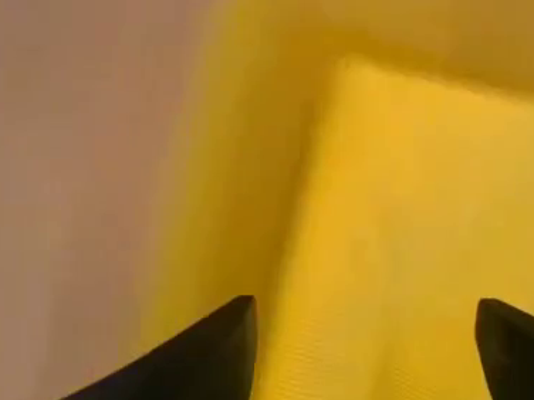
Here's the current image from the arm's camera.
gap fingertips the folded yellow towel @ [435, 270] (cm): 8.8
